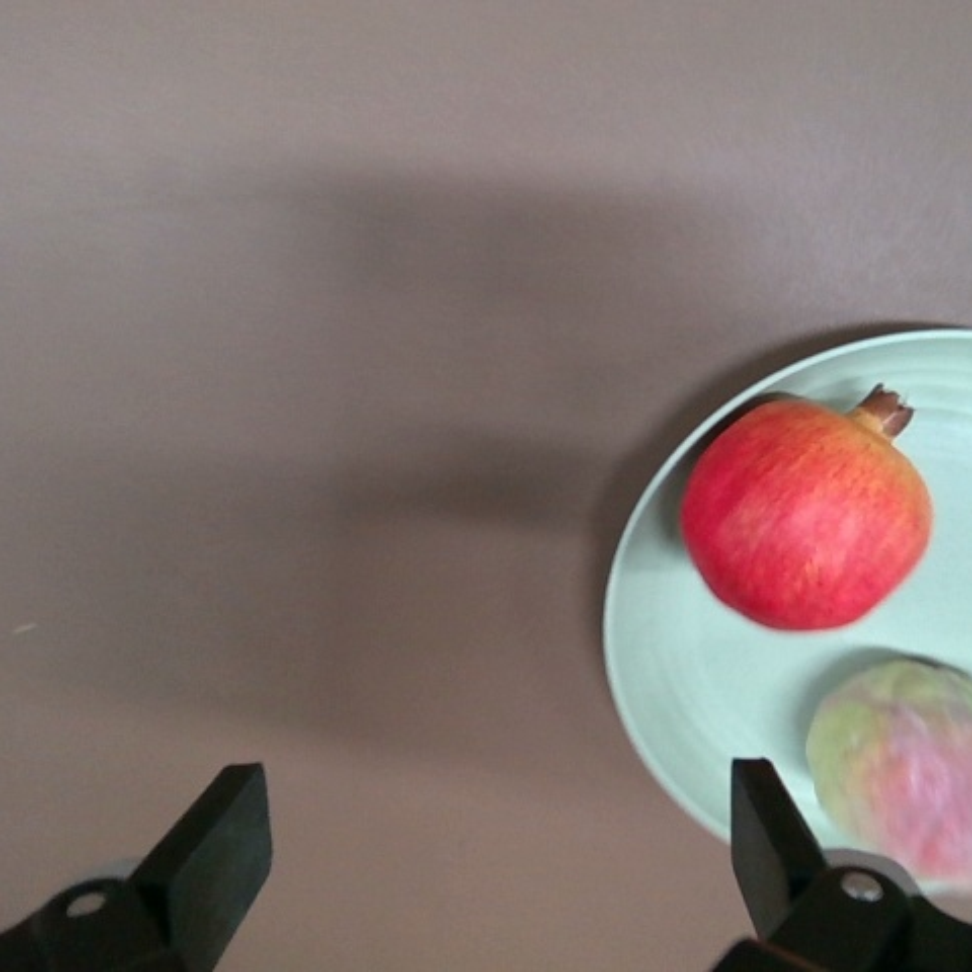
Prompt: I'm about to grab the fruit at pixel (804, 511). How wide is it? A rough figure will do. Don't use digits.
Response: eight centimetres

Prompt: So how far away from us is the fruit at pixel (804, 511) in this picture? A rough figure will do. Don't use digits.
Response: twenty-four centimetres

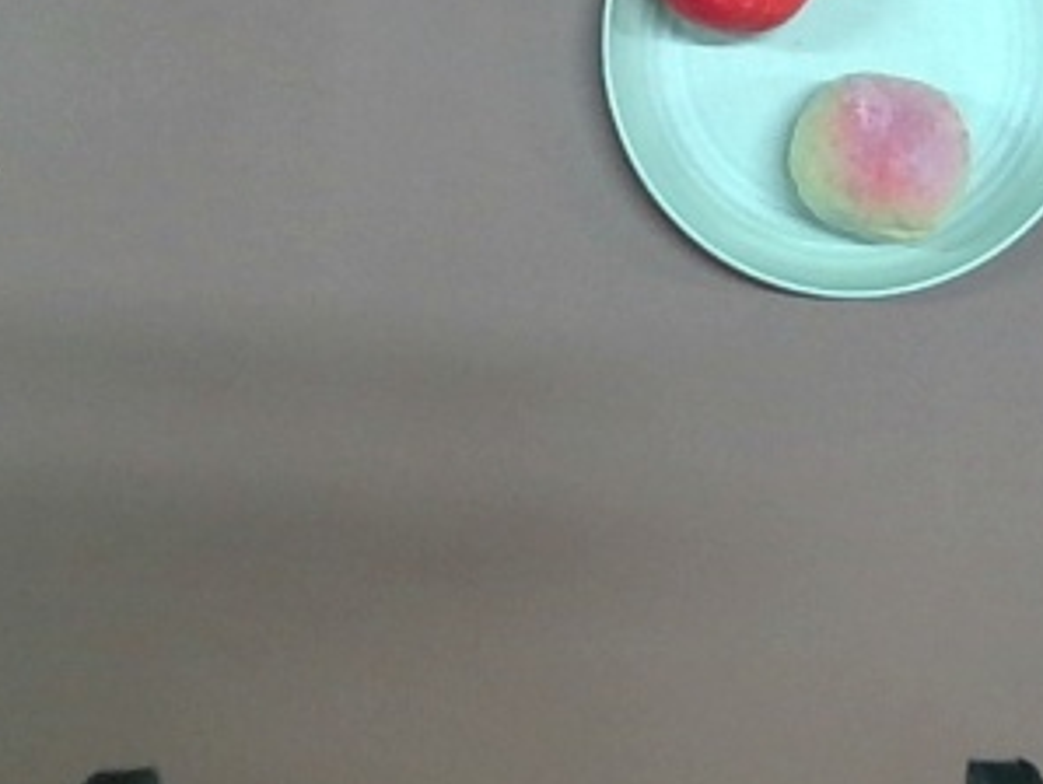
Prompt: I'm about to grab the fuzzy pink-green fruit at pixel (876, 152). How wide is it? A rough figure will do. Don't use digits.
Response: seven centimetres

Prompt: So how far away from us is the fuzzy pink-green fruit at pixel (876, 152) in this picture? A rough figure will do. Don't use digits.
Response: fifty-five centimetres

